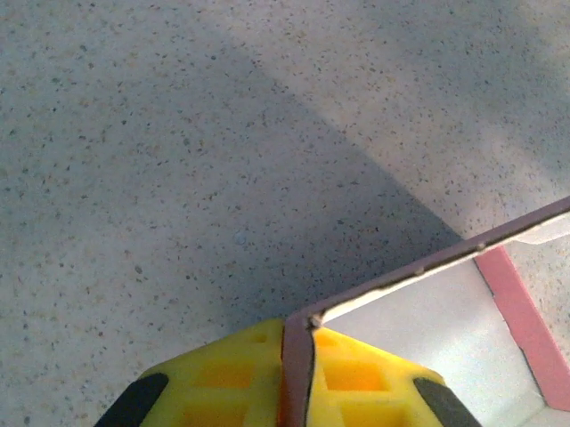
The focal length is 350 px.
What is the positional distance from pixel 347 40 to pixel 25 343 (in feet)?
0.955

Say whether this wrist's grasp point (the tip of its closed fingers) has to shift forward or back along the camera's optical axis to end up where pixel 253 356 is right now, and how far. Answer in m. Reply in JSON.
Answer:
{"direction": "back", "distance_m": 0.020}

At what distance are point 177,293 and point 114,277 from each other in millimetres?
38

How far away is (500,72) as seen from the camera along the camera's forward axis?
306mm

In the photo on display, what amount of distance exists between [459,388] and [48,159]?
314 millimetres

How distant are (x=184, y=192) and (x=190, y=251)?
0.037 meters

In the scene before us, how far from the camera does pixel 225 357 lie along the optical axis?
0.070m

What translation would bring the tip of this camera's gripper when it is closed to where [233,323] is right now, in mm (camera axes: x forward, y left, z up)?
(126, 34, -36)

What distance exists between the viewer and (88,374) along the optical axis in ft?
0.638

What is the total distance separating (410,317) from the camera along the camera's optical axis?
0.812 feet

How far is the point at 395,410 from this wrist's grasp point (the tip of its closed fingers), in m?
0.040

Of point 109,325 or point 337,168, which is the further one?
point 337,168

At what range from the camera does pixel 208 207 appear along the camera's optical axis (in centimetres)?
22.3

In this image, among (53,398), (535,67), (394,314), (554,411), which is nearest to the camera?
(53,398)

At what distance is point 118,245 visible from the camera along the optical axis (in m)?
0.206

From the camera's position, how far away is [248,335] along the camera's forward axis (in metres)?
0.081

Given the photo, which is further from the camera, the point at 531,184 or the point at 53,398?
the point at 531,184

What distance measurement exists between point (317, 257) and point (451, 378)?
134mm

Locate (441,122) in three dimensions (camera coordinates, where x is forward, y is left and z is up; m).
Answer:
(0.281, -0.128, 0.074)

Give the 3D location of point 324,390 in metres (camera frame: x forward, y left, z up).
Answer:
(0.060, -0.007, -0.031)

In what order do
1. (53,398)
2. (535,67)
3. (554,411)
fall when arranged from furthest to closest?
(535,67) > (554,411) > (53,398)

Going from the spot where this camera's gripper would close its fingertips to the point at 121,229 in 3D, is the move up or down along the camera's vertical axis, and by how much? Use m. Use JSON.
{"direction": "up", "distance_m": 0.024}

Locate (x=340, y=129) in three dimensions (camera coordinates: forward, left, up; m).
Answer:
(0.256, -0.041, 0.062)

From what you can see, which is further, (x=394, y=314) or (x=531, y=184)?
(x=531, y=184)

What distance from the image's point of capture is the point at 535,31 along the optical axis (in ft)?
1.063

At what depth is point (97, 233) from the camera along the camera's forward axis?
0.204 m

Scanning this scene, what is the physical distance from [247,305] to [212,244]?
45 mm
